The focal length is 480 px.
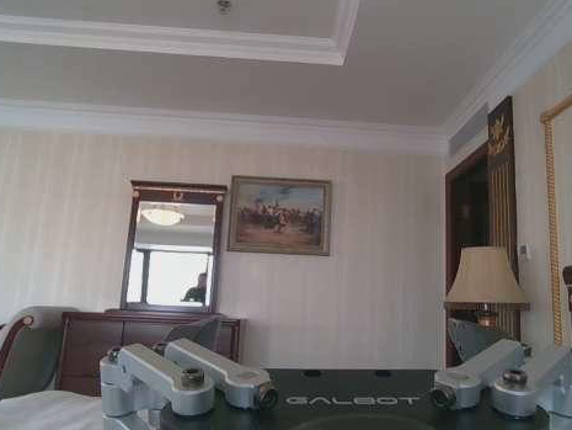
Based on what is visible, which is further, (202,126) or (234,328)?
(202,126)

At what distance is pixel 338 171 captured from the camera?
12.669 feet

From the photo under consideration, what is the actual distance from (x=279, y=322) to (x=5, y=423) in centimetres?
240.1

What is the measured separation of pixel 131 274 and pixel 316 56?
2054mm

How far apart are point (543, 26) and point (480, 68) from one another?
22.48 inches

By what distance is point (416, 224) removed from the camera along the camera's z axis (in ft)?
12.418

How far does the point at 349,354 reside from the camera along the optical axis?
3.580m

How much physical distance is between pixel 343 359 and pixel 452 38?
230.2cm

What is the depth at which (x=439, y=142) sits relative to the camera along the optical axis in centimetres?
390.0

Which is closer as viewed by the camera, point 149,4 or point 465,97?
point 149,4

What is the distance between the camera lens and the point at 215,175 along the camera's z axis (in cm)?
383.6

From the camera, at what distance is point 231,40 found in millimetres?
2983

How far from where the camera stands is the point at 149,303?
359.5cm

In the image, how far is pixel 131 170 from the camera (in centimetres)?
383.1

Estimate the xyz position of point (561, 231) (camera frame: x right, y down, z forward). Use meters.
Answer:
(1.279, 0.074, 2.158)

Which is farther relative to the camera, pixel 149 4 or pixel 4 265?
pixel 4 265

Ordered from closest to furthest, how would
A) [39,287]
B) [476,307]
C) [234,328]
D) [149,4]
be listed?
1. [476,307]
2. [149,4]
3. [234,328]
4. [39,287]

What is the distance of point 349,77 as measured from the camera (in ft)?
10.380

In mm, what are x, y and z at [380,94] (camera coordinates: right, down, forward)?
(671, -852, 3373)

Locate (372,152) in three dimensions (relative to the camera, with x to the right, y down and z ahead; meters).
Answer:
(0.704, -0.511, 3.898)

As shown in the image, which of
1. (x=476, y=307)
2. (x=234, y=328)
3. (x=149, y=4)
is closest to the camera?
(x=476, y=307)

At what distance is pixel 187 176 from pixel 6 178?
1369 millimetres

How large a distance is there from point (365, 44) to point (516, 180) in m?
1.160
